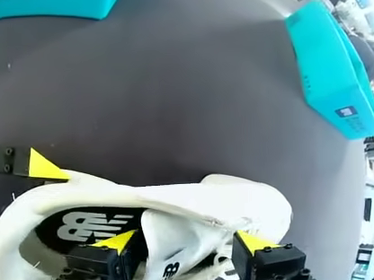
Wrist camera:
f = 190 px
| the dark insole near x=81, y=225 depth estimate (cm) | 11.6 |
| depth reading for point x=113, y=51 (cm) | 19.7 |
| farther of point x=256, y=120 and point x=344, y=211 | point x=344, y=211 |
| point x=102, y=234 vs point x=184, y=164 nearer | point x=102, y=234 |
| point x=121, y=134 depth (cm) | 18.5 |
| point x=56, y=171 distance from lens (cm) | 11.4 |
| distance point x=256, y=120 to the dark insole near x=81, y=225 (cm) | 25.9 |
